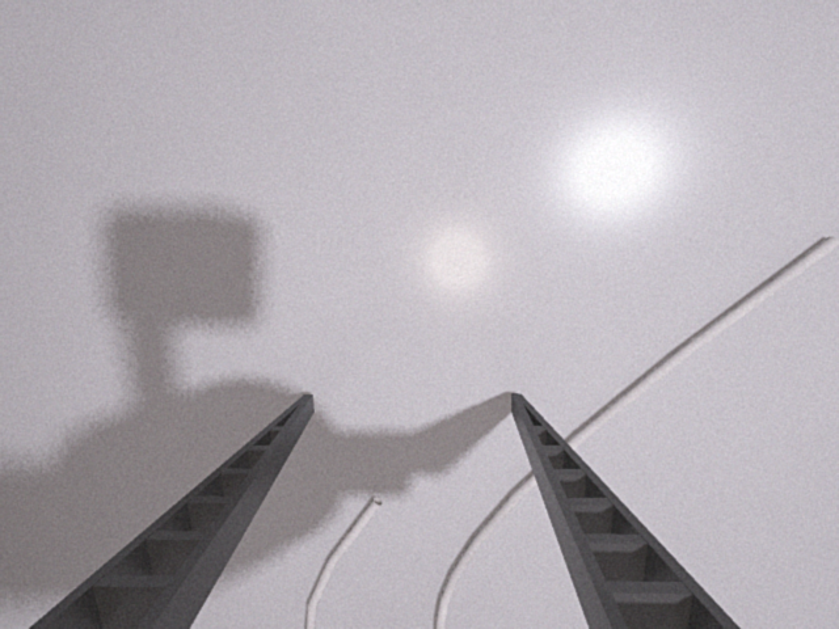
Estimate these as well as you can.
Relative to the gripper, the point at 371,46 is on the left.
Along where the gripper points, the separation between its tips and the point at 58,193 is 7 millimeters.
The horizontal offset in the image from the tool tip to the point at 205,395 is 82 millimeters left.
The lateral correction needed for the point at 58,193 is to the left.
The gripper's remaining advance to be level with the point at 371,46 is 5 millimeters.
